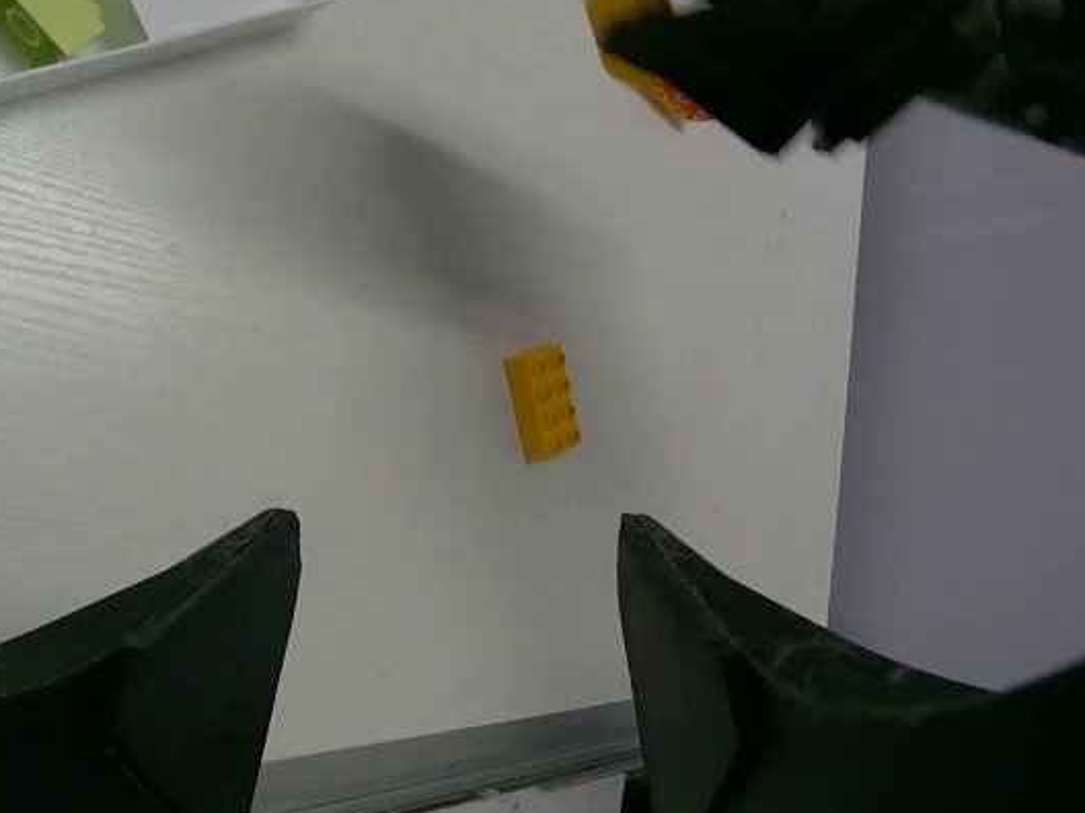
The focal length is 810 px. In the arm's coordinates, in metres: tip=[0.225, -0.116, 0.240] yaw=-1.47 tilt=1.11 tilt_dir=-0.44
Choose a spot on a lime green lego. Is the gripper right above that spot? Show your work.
Lime green lego: at (31, 1)
Going straight down, the gripper lands at: (50, 481)
Offset right in the picture ~ -0.018 m
Offset up in the picture ~ 0.164 m
Picture right, in the arm's axes = (cos(yaw), sin(yaw)) = (cos(-1.47), sin(-1.47)) = (0.101, -0.995)
Picture up, in the arm's axes = (-sin(yaw), cos(yaw)) = (0.995, 0.101)
Move = offset right * picture right + offset up * picture up = -0.018 * (0.101, -0.995) + 0.164 * (0.995, 0.101) = (0.161, 0.034) m
Target = tip + move = (0.225, -0.116) + (0.161, 0.034) = (0.386, -0.082) m
Distance to move = sqrt(0.161**2 + 0.034**2) = 0.165 m
Lined up (within 0.02 m)? 0.165 >= 0.02, so no
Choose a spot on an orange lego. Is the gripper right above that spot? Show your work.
Orange lego: at (537, 374)
Going straight down, the gripper lands at: (50, 481)
Offset right in the picture ~ 0.252 m
Offset up in the picture ~ 0.053 m
Picture right, in the arm's axes = (cos(yaw), sin(yaw)) = (cos(-1.47), sin(-1.47)) = (0.101, -0.995)
Picture up, in the arm's axes = (-sin(yaw), cos(yaw)) = (0.995, 0.101)
Move = offset right * picture right + offset up * picture up = 0.252 * (0.101, -0.995) + 0.053 * (0.995, 0.101) = (0.078, -0.245) m
Target = tip + move = (0.225, -0.116) + (0.078, -0.245) = (0.303, -0.361) m
Distance to move = sqrt(0.078**2 + (-0.245)**2) = 0.257 m
Lined up (within 0.02 m)? 0.257 >= 0.02, so no
